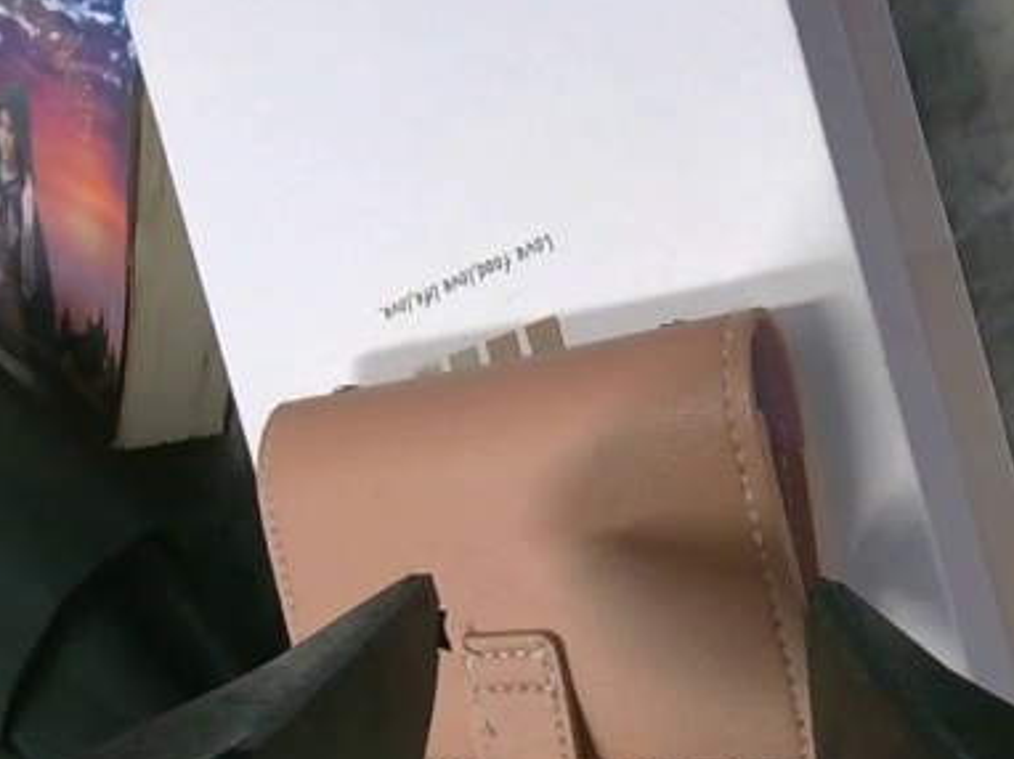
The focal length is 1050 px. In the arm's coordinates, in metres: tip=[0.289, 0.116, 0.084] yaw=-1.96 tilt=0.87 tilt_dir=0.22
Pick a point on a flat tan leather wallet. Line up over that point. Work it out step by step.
Flat tan leather wallet: pixel (556, 518)
Where the gripper would land: (652, 587)
Gap right in the image: about -0.015 m
Gap up in the image: about 0.009 m
Image right, in the arm's axes = (cos(yaw), sin(yaw)) = (cos(-1.96), sin(-1.96)) = (-0.379, -0.925)
Image up, in the arm's axes = (-sin(yaw), cos(yaw)) = (0.925, -0.379)
Move = gap right * image right + gap up * image up = -0.015 * (-0.379, -0.925) + 0.009 * (0.925, -0.379) = (0.014, 0.010) m
Goal = tip + move = (0.289, 0.116) + (0.014, 0.010) = (0.303, 0.126) m
Length of the move = sqrt(0.014^2 + 0.010^2) = 0.017 m
Already lined up (within 0.02 m)? 0.017 < 0.02, so yes
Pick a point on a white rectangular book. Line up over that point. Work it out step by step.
White rectangular book: pixel (503, 134)
Where the gripper would land: (652, 587)
Gap right in the image: about -0.044 m
Gap up in the image: about 0.071 m
Image right, in the arm's axes = (cos(yaw), sin(yaw)) = (cos(-1.96), sin(-1.96)) = (-0.379, -0.925)
Image up, in the arm's axes = (-sin(yaw), cos(yaw)) = (0.925, -0.379)
Move = gap right * image right + gap up * image up = -0.044 * (-0.379, -0.925) + 0.071 * (0.925, -0.379) = (0.082, 0.014) m
Goal = tip + move = (0.289, 0.116) + (0.082, 0.014) = (0.371, 0.130) m
Length of the move = sqrt(0.082^2 + 0.014^2) = 0.083 m
Already lined up (within 0.02 m)? 0.083 >= 0.02, so no
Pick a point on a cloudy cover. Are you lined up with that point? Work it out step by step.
Cloudy cover: pixel (19, 134)
Where the gripper would land: (652, 587)
Gap right in the image: about -0.241 m
Gap up in the image: about 0.086 m
Image right, in the arm's axes = (cos(yaw), sin(yaw)) = (cos(-1.96), sin(-1.96)) = (-0.379, -0.925)
Image up, in the arm's axes = (-sin(yaw), cos(yaw)) = (0.925, -0.379)
Move = gap right * image right + gap up * image up = -0.241 * (-0.379, -0.925) + 0.086 * (0.925, -0.379) = (0.171, 0.190) m
Goal = tip + move = (0.289, 0.116) + (0.171, 0.190) = (0.460, 0.306) m
Length of the move = sqrt(0.171^2 + 0.190^2) = 0.256 m
Lined up (within 0.02 m)? 0.256 >= 0.02, so no
